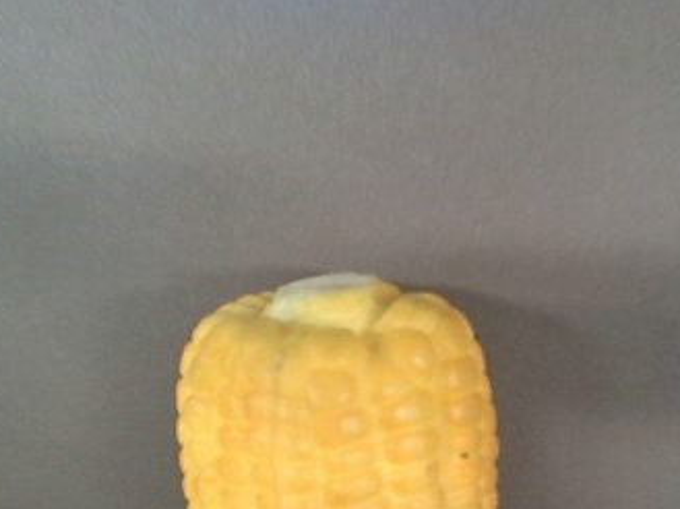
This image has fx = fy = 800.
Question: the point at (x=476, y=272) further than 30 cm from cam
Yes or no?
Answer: No

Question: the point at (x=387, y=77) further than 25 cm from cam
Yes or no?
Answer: No

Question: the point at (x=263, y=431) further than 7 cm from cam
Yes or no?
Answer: Yes

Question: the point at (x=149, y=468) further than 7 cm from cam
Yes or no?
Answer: Yes

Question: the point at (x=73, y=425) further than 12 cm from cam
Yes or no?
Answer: Yes

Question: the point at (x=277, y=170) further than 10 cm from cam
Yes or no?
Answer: Yes

